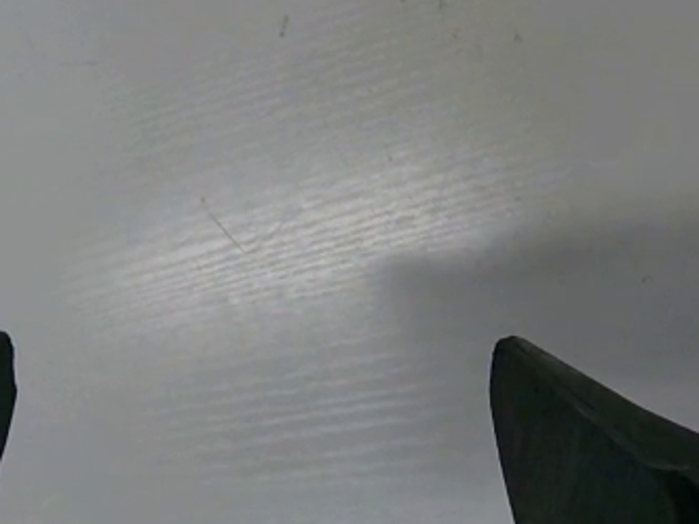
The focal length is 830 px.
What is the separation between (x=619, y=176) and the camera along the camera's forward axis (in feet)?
0.69

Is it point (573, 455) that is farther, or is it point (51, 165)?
point (51, 165)

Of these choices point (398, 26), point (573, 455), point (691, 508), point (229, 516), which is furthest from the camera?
point (229, 516)

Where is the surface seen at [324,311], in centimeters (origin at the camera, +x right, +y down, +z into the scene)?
(-0.8, 1.4, 24.2)

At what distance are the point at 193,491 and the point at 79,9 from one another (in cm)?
16.0

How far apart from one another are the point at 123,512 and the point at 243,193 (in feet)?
0.38

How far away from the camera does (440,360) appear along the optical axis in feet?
0.76

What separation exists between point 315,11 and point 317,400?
0.11m

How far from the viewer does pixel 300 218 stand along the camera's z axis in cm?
24.2

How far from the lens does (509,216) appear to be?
0.22 m

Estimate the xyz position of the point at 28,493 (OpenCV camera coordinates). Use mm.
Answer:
(-115, 82, 288)

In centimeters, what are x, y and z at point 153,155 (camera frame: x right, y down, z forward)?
(-6.2, -3.4, 25.7)

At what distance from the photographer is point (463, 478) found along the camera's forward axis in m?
0.23

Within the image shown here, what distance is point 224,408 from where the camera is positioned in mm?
257

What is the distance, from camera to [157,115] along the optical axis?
0.839ft

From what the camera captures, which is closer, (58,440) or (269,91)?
(269,91)

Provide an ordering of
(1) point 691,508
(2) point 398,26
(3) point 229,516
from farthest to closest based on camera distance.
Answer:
1. (3) point 229,516
2. (2) point 398,26
3. (1) point 691,508

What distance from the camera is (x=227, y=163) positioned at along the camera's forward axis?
24.9 cm

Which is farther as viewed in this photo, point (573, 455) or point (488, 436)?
point (488, 436)

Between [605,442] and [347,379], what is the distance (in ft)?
0.48

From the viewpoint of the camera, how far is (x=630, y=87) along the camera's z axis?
0.21 m

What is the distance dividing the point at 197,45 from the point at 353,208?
0.07 meters

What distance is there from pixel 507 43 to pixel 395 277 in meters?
0.07
